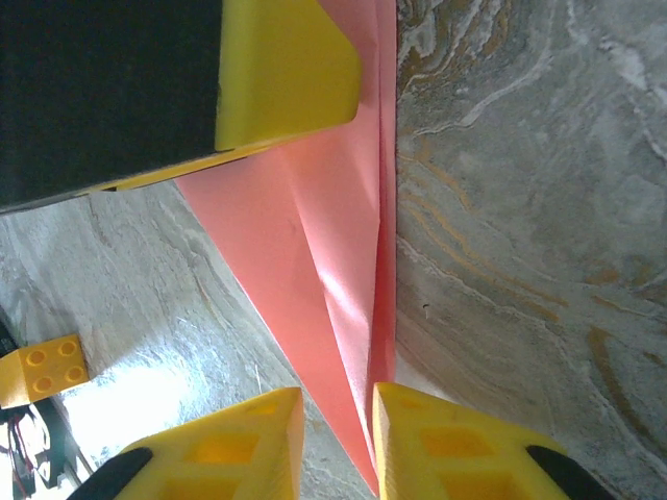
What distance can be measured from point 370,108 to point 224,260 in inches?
3.12

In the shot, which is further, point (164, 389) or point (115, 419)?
point (115, 419)

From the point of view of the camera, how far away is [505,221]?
8.6 cm

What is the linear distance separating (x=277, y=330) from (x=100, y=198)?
0.441 ft

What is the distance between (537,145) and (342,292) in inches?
2.38

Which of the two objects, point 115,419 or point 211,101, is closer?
point 211,101

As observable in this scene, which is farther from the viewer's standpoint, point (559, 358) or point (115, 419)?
point (115, 419)

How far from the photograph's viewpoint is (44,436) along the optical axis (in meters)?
0.310

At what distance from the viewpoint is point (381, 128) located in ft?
0.328

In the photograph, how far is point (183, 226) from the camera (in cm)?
16.3

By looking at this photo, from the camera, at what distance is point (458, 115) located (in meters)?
0.089

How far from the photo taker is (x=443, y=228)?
9.5 centimetres

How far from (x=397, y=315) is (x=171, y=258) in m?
0.109

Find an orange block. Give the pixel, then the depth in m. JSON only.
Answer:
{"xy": [42, 369], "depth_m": 0.236}

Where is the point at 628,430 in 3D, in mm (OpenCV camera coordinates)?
(56, 35, 77)

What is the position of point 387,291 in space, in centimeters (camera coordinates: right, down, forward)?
(1.4, 1.1, 10.6)

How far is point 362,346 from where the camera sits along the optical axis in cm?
11.3

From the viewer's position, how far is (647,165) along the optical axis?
7.0cm
